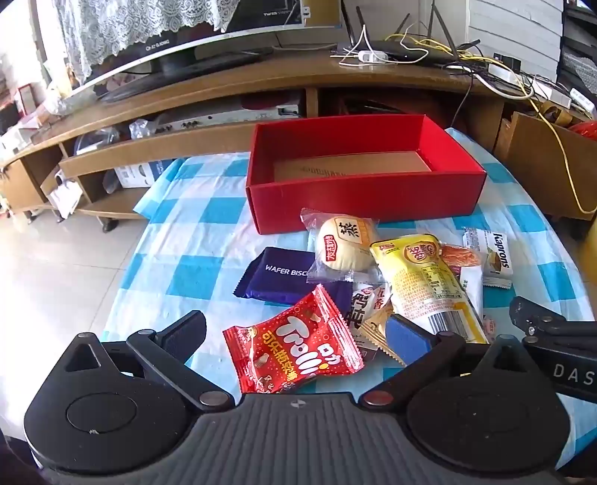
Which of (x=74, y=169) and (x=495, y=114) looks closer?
(x=495, y=114)

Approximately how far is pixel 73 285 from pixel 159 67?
2.346 ft

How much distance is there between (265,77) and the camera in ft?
1.294

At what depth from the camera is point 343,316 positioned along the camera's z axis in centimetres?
22.7

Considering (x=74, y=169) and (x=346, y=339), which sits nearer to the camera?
(x=346, y=339)

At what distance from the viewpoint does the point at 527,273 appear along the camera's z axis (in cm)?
24.7

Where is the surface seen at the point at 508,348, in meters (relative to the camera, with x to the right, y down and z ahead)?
(0.072, 0.033, 0.071)

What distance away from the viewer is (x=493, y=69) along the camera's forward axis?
1.658 feet

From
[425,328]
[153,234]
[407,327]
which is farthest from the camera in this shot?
[153,234]

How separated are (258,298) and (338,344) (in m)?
0.082

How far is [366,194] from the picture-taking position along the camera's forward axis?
0.282m

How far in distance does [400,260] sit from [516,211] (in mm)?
259

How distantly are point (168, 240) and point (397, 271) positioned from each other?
26.8 centimetres

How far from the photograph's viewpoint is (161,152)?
1.623ft

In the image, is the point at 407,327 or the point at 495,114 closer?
the point at 407,327

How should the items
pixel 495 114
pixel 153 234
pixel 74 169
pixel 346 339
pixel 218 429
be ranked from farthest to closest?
pixel 74 169 > pixel 495 114 > pixel 153 234 > pixel 346 339 > pixel 218 429

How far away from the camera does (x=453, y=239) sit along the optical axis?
293 millimetres

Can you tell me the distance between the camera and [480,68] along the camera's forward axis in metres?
0.405

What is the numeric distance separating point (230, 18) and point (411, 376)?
707 millimetres

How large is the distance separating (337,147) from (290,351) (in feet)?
1.089

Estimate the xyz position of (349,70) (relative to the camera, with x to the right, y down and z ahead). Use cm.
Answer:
(8.7, -30.6, 39.4)

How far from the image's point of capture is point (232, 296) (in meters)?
0.265

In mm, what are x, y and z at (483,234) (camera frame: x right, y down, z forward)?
(214, -19, 271)
